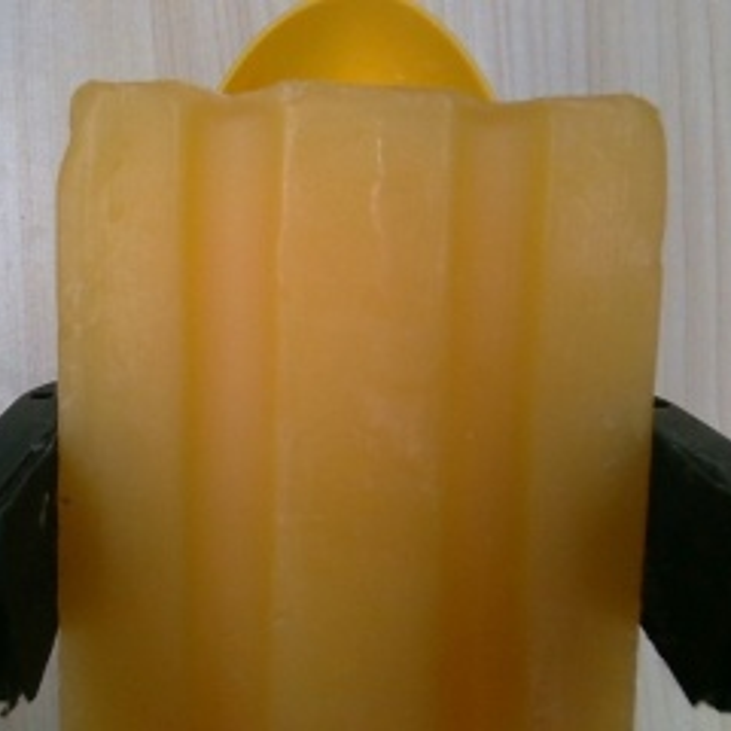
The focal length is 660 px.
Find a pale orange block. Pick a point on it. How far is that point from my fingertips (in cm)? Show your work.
Where the fingertips would meet: pixel (322, 403), depth: about 11.2 cm
Pale orange block: pixel (354, 412), depth: about 7.1 cm
Ahead = object depth - fingertip depth = 7.1 - 11.2 = -4.1 cm
Right of the fingertips: about 0.0 cm
Down from the fingertips: about -0.1 cm
Straight-line distance = sqrt(ahead^2 + right^2 + down^2) = sqrt((-4.1)^2 + 0.0^2 + (-0.1)^2) = 4.1 cm
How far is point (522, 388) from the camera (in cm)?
7.3
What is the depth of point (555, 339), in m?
0.07
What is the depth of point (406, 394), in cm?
7.1
